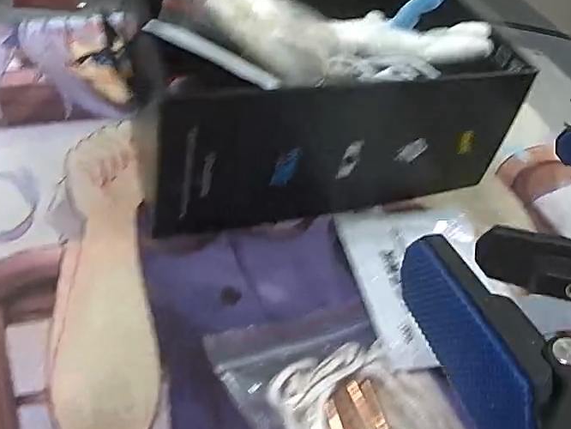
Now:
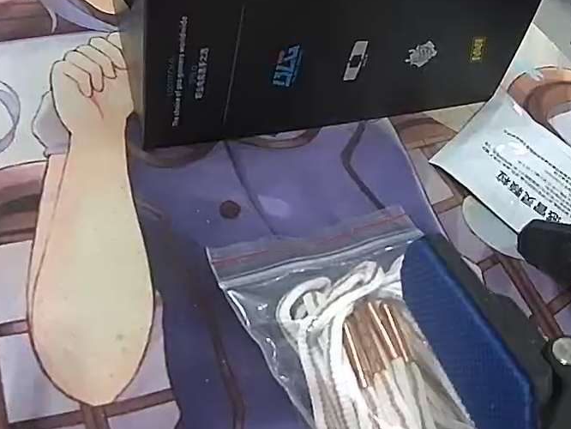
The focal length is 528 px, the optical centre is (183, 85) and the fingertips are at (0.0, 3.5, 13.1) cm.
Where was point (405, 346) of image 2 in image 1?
[384, 418]
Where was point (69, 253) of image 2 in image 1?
[84, 331]
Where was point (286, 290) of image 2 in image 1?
[276, 372]
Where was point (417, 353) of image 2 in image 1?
[394, 424]
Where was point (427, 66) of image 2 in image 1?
[417, 160]
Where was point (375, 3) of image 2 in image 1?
[369, 108]
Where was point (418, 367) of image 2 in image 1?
out of view
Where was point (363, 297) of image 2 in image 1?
[344, 377]
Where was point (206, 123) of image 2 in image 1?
[210, 215]
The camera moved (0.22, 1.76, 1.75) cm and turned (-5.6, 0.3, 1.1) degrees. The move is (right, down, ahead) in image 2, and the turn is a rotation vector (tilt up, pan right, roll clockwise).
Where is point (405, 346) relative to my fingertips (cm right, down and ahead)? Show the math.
In image 1: (384, 418)
Lens distortion: too large to triangulate
Estimated depth ≈ 12.4 cm
Right of the camera ≈ 6.1 cm
Down from the camera ≈ 7.2 cm
Offset = (right, down, depth) - fingertips = (6.1, 7.2, 12.4) - (0.0, 3.5, 13.1) = (6.1, 3.7, -0.7) cm
Is that point where the fingertips would close? no
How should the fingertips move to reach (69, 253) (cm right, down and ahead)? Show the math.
In image 1: (84, 331)
Lens distortion: too large to triangulate
Estimated depth ≈ 16.4 cm
Right of the camera ≈ -3.7 cm
Down from the camera ≈ 5.5 cm
Offset = (right, down, depth) - fingertips = (-3.7, 5.5, 16.4) - (0.0, 3.5, 13.1) = (-3.7, 2.0, 3.3) cm
Is that point where the fingertips would close? no
